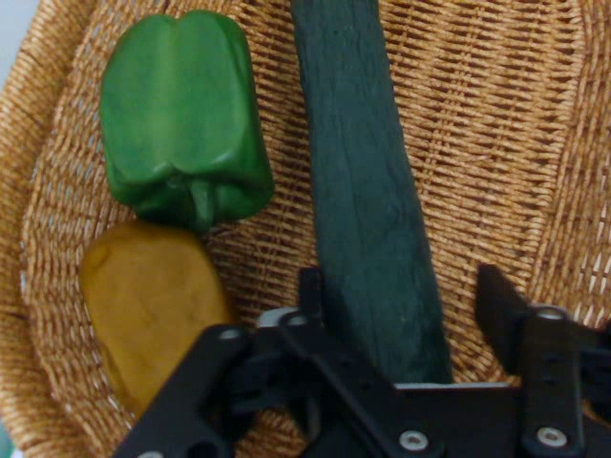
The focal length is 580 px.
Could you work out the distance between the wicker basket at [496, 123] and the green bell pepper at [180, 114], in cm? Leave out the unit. 14.2
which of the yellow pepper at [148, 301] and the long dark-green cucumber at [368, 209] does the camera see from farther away yellow pepper
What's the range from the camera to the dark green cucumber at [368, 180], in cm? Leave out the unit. 18.2
